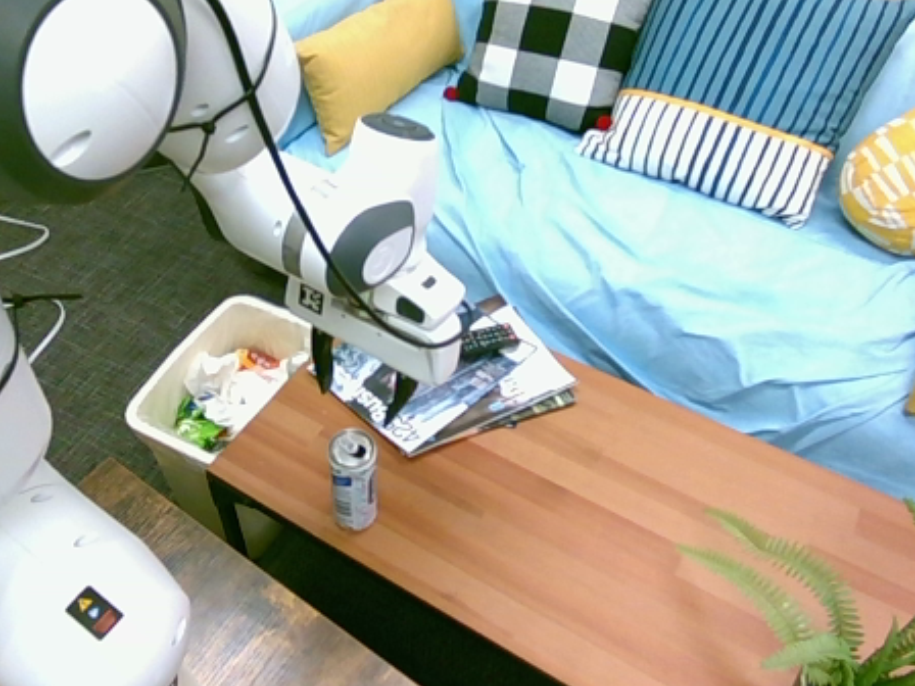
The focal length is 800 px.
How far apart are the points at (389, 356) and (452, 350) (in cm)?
7.0
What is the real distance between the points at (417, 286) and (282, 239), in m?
0.160
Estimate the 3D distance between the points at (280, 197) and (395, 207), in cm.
9.6
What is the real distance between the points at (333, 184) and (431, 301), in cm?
16.2
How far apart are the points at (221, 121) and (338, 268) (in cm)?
22.8
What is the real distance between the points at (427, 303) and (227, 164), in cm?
32.1
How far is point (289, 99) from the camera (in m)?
0.469
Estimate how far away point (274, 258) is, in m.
0.687
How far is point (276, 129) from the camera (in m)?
0.475
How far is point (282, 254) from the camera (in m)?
0.675
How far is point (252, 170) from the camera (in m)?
0.681
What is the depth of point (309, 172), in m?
0.681
